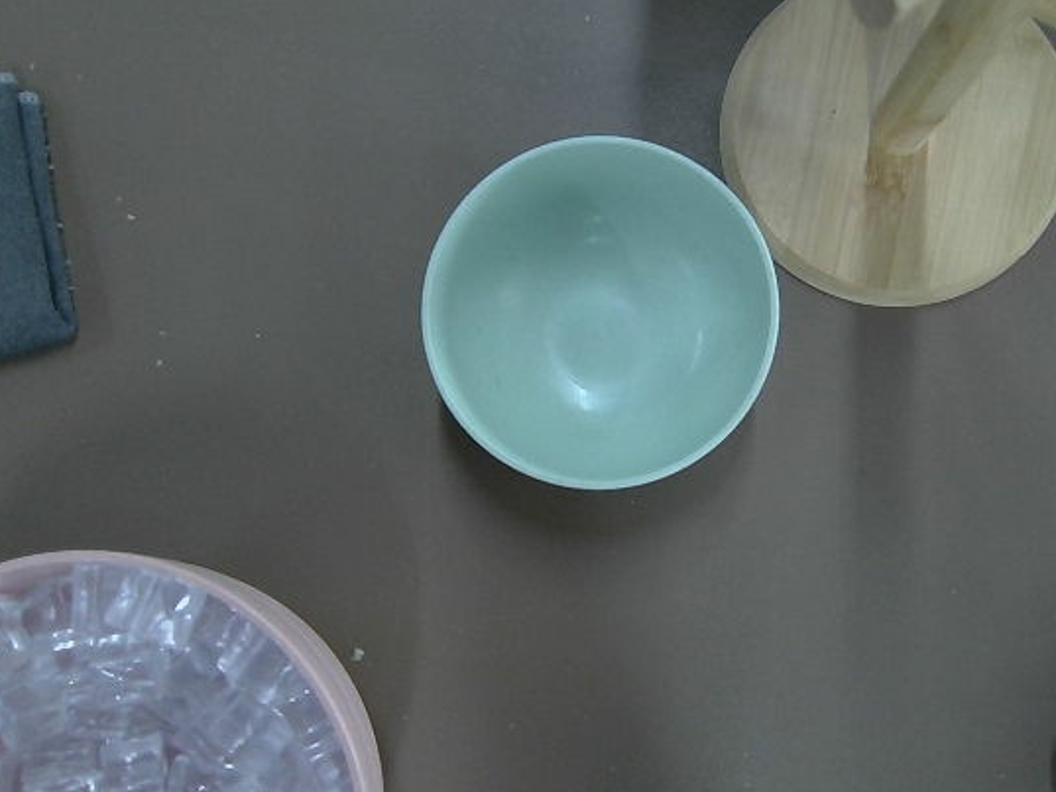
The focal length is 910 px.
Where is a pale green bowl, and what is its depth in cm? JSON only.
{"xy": [602, 311], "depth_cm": 39.1}
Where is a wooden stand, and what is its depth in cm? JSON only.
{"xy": [901, 136], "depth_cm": 36.8}
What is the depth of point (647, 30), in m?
0.41
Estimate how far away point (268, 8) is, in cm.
41.7
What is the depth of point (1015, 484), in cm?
38.6
